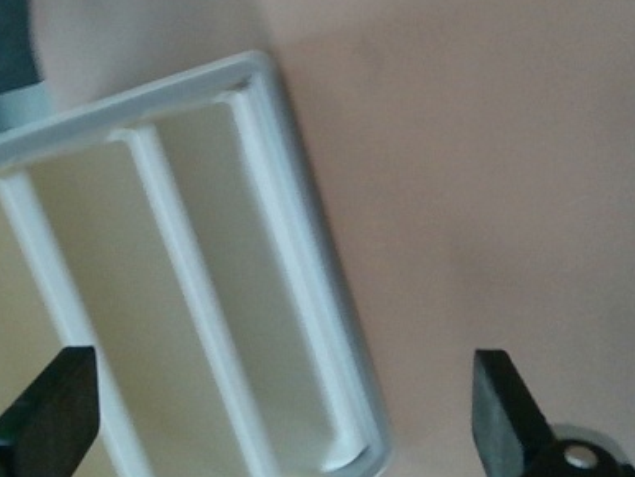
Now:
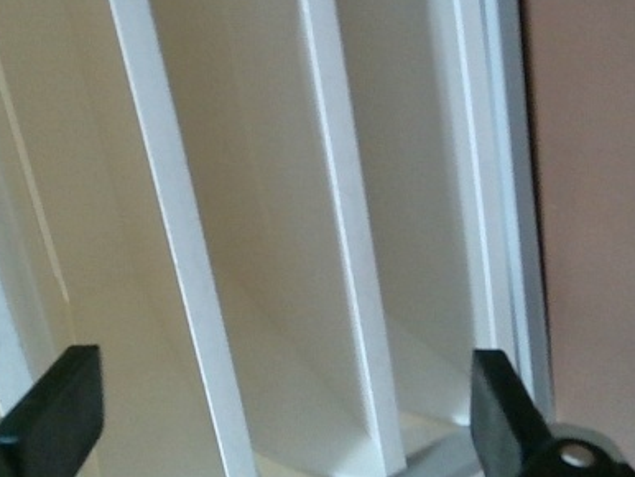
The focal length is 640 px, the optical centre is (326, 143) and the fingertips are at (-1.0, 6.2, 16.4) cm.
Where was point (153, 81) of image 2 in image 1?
[59, 278]
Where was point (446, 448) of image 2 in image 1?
out of view
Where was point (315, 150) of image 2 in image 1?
[181, 296]
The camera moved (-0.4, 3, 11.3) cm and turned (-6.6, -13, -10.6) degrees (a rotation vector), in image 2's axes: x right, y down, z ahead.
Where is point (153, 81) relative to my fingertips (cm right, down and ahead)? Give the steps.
Same point in image 1: (59, 278)
Lens distortion: small
Without the rotation = (59, 278) rotated by (6.6, 13, 10.6) degrees = (207, 162)
Shift in y = 162 − 81 = 81 px
Pixels from centre = 162 − 143 = 19 px
Depth = (focal length × move down − pixels from centre × move ahead) / shift = (640 × 3 − 19 × 11.3) / 81 = (1920 − 214.7) / 81 = 1705.3 / 81 = 21.1 cm
Right of the camera = (x − centre x) × depth / focal length = (153 − 326) × 21.1 / 640 = -5.7 cm
Down from the camera = (y − centre y) × depth / focal length = (81 − 143) × 21.1 / 640 = -2.0 cm
From the fingertips = (right, down, depth) − fingertips = (-5.7, -2.0, 21.1) − (-1.0, 6.2, 16.4) = (-4.7, -8.2, 4.7) cm
Would the fingertips close on that exact spot? no
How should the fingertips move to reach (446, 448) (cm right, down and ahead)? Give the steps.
Same point in image 1: out of view, so can't triangulate
Depth ≈ 30.1 cm
Right of the camera ≈ 5.7 cm
Down from the camera ≈ 14.5 cm
From the fingertips = (right, down, depth) − fingertips = (5.7, 14.5, 30.1) − (-1.0, 6.2, 16.4) = (6.7, 8.3, 13.7) cm
Would the fingertips close on that exact spot? no
